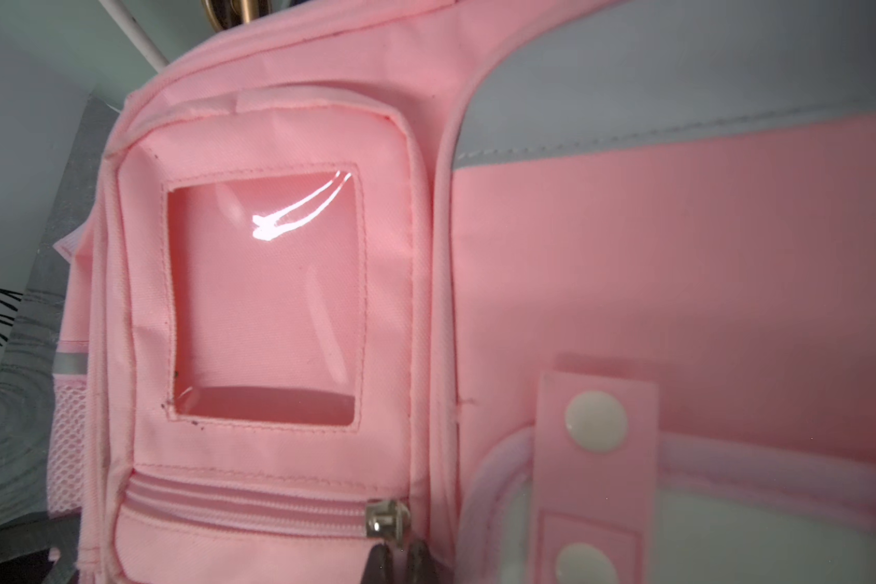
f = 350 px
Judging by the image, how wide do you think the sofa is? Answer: no sofa visible
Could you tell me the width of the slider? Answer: 1.2 cm
